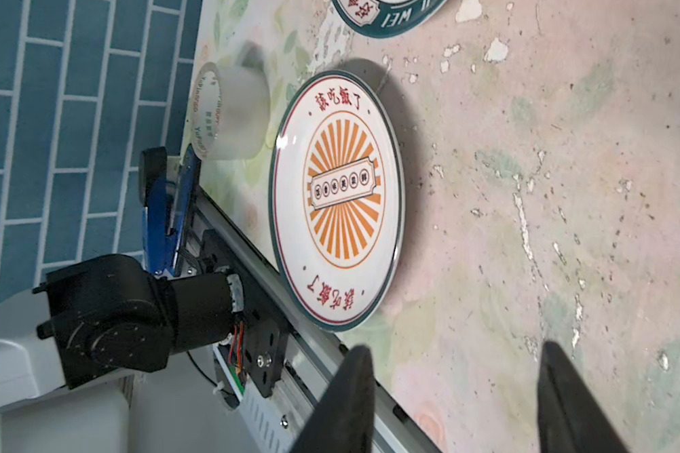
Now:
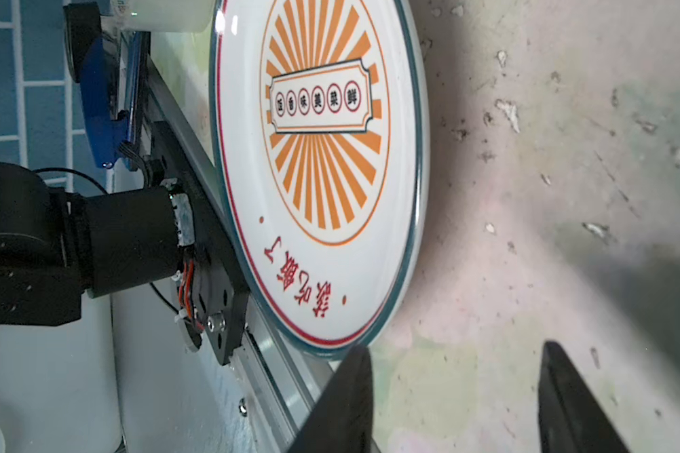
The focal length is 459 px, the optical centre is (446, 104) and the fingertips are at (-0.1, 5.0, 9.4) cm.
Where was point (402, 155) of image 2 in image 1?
[392, 205]
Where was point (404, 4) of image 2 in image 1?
[390, 127]
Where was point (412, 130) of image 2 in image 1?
[396, 190]
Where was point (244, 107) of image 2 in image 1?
[294, 195]
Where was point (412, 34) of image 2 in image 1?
[395, 141]
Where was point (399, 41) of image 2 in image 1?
[389, 145]
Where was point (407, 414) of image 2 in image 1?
[401, 353]
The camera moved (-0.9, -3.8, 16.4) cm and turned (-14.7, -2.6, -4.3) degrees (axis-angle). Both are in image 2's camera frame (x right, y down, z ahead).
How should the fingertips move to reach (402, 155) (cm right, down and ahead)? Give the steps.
In image 1: (392, 205)
Lens distortion: small, but non-square pixels can throw off triangulation
Estimated depth ≈ 14.8 cm
Right of the camera = (x − centre x) × depth / focal length = (402 − 446) × 14.8 / 459 = -1.4 cm
Down from the camera = (y − centre y) × depth / focal length = (155 − 104) × 14.8 / 459 = 1.6 cm
From the fingertips = (right, down, depth) − fingertips = (-1.4, 1.6, 14.8) − (-0.1, 5.0, 9.4) = (-1.3, -3.4, 5.4) cm
Between the fingers? no
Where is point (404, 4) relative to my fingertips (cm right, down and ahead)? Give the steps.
In image 1: (390, 127)
Lens distortion: small
Without the rotation = (390, 127) rotated by (14.7, 2.6, 4.3) degrees = (413, 5)
Disparity in x = 413 − 404 = 9 px, too small to triangulate
Estimated depth ≈ 13.2 cm
Right of the camera ≈ -1.2 cm
Down from the camera ≈ -2.7 cm
From the fingertips = (right, down, depth) − fingertips = (-1.2, -2.7, 13.2) − (-0.1, 5.0, 9.4) = (-1.1, -7.7, 3.8) cm
Between the fingers? no
